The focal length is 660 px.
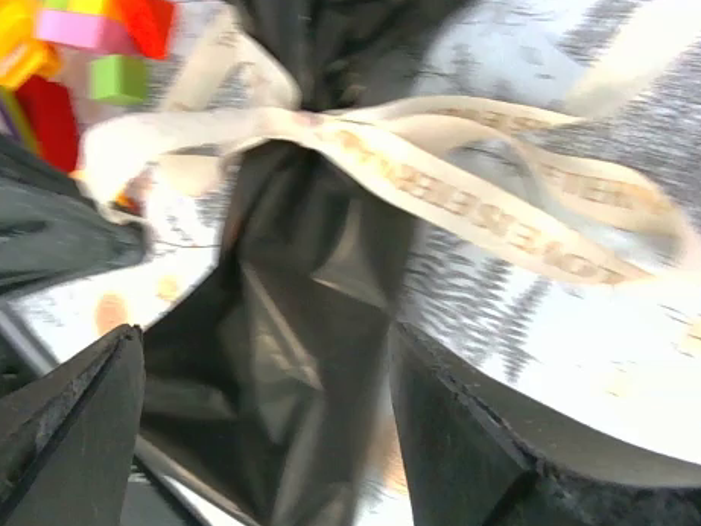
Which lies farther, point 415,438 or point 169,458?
point 169,458

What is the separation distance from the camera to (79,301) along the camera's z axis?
16.98 inches

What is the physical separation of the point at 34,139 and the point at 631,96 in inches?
13.88

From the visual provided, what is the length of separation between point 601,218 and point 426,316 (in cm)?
8.6

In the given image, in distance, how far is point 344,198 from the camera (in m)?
0.265

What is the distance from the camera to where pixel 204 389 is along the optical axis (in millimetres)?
305

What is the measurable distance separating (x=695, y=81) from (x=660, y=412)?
125 millimetres

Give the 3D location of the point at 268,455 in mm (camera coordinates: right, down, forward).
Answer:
(-37, 85, 290)

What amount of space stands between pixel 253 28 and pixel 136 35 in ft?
0.535

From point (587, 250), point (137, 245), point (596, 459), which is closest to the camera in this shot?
point (596, 459)

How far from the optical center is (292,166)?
0.261m

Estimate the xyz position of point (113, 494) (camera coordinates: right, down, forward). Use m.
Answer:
(-0.043, 0.042, 0.115)

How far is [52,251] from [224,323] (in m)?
0.093

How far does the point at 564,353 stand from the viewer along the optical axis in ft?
0.927

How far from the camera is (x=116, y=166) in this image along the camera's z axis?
0.739ft

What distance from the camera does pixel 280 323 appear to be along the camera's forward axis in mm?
268

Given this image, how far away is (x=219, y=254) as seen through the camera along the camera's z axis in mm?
274

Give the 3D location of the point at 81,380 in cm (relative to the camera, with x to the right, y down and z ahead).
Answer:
(-4.4, 1.9, 10.2)

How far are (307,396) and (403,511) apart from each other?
89 mm

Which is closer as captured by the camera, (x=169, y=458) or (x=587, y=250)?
(x=587, y=250)

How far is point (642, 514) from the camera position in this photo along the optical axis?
0.051 metres

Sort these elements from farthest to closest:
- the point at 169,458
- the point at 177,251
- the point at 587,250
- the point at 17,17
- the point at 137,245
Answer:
the point at 17,17 > the point at 177,251 > the point at 169,458 > the point at 587,250 > the point at 137,245
